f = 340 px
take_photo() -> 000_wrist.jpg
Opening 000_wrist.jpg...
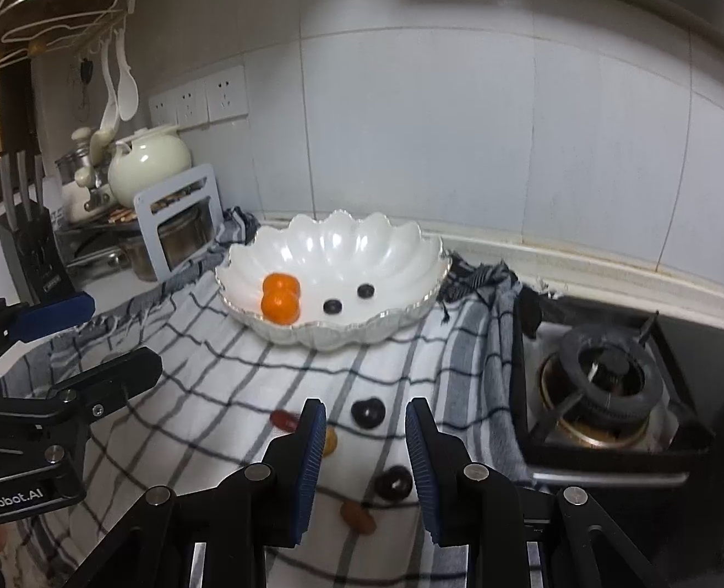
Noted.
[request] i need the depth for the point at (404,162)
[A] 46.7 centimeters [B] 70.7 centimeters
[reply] [A]
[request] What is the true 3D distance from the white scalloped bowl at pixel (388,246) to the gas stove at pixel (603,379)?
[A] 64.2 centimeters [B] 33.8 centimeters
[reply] [B]
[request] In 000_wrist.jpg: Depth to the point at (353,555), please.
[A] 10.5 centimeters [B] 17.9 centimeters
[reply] [B]
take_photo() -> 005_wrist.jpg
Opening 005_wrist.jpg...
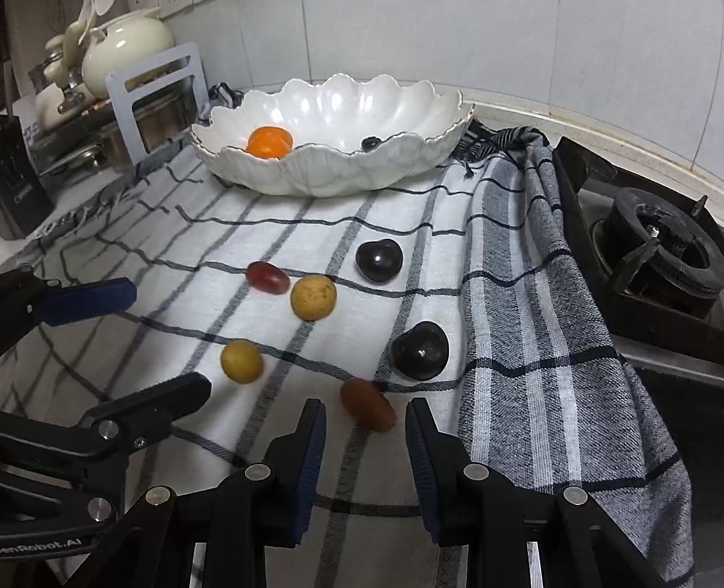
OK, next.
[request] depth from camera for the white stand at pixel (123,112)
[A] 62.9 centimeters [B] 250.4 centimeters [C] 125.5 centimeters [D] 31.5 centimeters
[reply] [D]
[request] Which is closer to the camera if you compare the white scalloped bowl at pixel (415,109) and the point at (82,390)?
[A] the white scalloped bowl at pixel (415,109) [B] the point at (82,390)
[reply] [B]
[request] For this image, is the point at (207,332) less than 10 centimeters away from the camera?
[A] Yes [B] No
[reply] [B]
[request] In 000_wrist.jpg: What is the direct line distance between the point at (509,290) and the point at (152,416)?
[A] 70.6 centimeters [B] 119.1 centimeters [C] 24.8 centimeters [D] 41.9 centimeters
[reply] [D]
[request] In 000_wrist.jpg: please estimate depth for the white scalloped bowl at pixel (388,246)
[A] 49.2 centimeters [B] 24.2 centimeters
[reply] [A]
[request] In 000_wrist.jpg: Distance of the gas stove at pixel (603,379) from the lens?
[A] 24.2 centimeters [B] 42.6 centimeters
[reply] [A]
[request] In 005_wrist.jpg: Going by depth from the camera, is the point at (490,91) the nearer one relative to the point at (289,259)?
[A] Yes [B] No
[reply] [B]
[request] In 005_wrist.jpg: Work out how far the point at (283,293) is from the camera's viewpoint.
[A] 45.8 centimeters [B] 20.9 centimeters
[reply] [B]
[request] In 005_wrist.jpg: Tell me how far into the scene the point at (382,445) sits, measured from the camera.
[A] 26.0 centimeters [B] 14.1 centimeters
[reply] [B]
